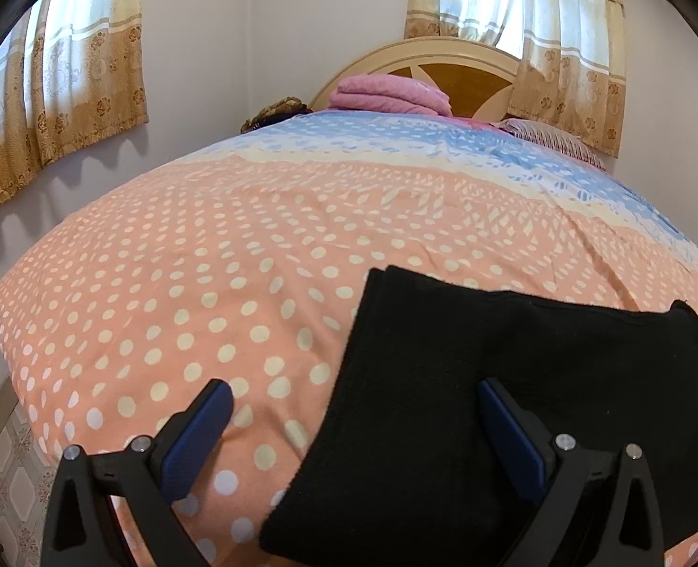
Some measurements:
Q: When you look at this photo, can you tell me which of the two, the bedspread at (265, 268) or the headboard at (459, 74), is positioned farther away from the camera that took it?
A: headboard
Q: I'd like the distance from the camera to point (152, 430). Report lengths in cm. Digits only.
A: 8.7
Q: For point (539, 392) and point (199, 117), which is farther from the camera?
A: point (199, 117)
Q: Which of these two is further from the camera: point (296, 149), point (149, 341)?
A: point (296, 149)
